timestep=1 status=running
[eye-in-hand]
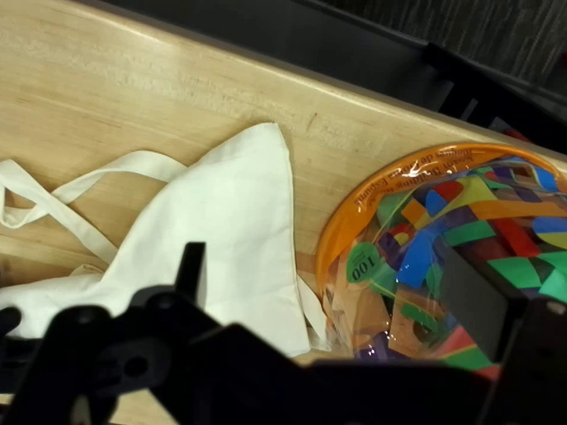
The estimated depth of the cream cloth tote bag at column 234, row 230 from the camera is 42.0cm.
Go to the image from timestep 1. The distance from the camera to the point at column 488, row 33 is 137.1cm.
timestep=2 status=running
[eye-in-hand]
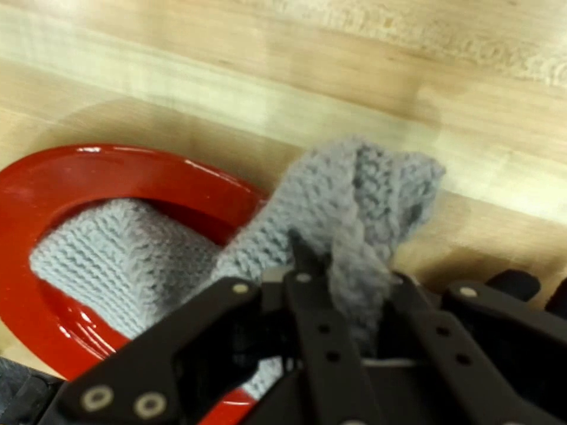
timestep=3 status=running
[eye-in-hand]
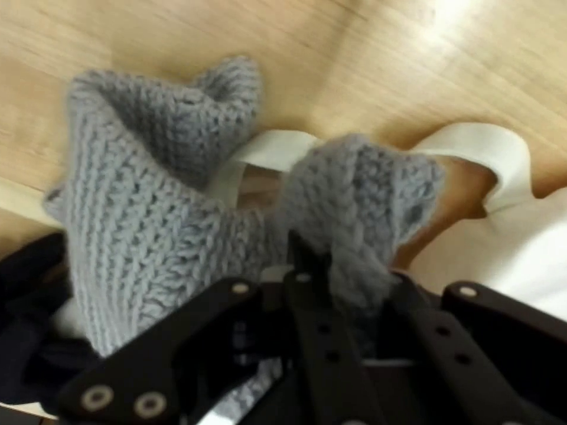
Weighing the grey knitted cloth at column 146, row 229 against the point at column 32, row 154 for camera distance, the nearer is the grey knitted cloth at column 146, row 229.
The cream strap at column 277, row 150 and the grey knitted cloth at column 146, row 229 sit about 7.9cm from each other.
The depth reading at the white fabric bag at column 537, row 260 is 22.4cm.
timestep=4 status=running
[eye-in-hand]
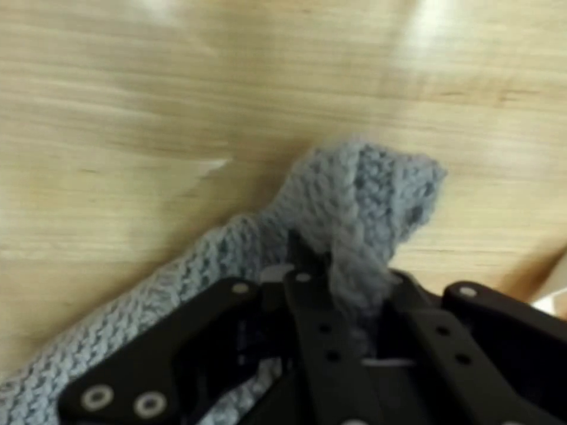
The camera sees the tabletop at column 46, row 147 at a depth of 14.8cm.
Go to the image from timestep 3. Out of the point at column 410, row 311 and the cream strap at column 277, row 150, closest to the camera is the point at column 410, row 311.
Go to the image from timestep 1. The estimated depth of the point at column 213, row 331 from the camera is 9.5cm.
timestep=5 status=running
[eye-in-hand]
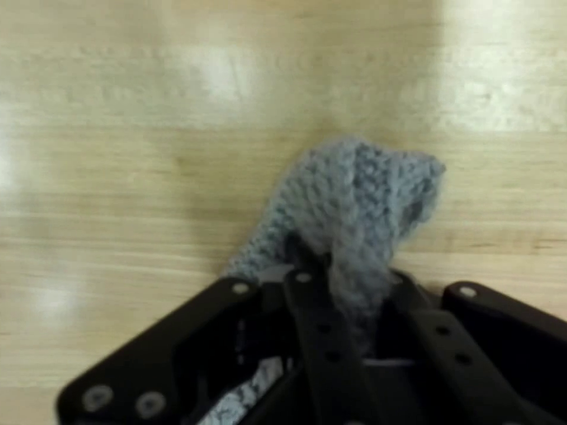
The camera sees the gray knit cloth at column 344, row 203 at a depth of 13.2cm.
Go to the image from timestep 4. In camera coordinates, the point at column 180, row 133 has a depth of 15.4cm.
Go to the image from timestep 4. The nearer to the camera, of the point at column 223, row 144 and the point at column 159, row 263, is the point at column 223, row 144.
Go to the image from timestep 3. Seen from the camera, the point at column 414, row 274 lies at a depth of 25.4cm.
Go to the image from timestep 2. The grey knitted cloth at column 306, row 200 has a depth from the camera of 14.5cm.
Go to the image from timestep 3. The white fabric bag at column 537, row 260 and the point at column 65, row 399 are 22.1cm apart.
